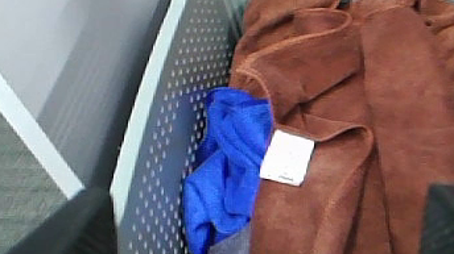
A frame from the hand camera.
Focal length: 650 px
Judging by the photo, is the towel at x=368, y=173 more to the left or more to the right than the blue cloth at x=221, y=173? Right.
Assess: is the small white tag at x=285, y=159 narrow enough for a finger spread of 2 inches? Yes.
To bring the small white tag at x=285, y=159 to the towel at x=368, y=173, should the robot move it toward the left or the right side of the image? Right.
